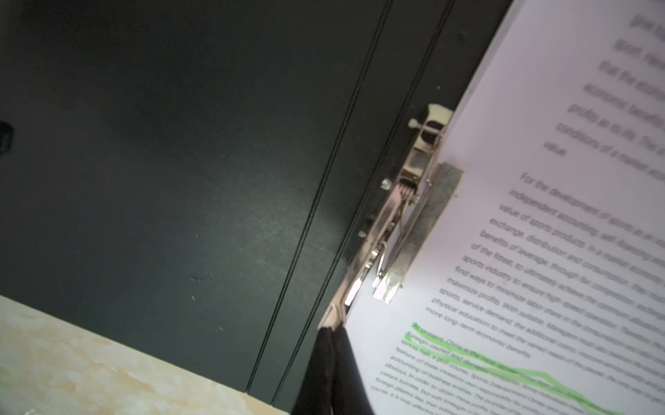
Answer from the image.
which is nearer, the clip near x=402, y=215 or point x=254, y=342
the clip near x=402, y=215
Camera-wise, the files near x=539, y=251 or point x=493, y=56, which is closer?
point x=493, y=56
For point x=288, y=72 and point x=109, y=272, which is farther from the camera?
point x=109, y=272
Point x=274, y=144 to the clip near x=402, y=215, how far? Round it.
6 centimetres
Point x=219, y=294 — depth? Round it.
13 centimetres
distance from point x=254, y=342 to the files near x=539, y=251? Round it.
16 centimetres
Looking at this photo, what's the depth of point x=274, y=144? Round it.
10 centimetres
